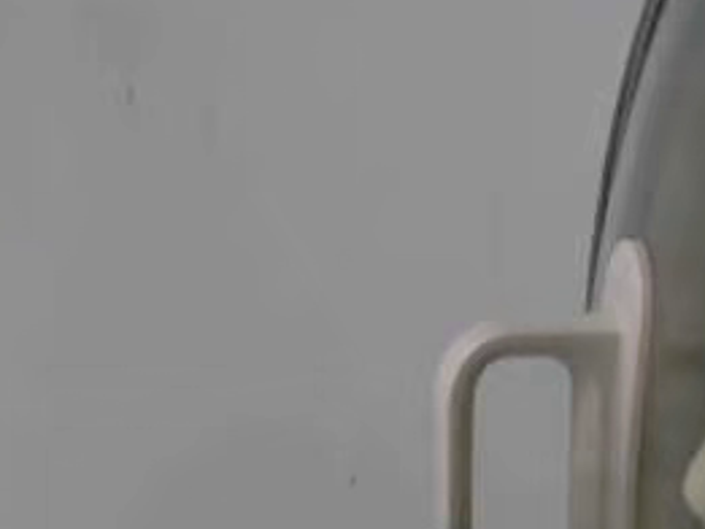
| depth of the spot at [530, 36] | 53.6 cm |
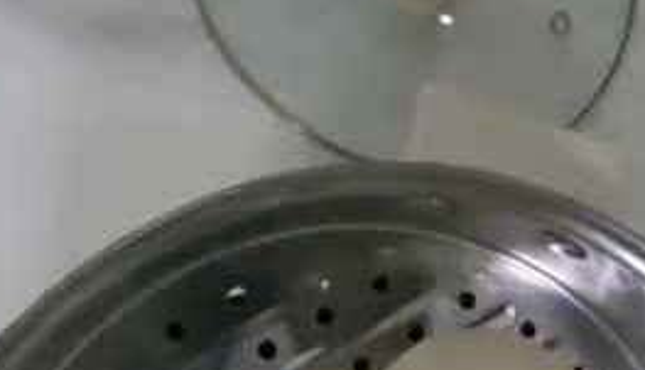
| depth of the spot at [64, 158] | 45.3 cm |
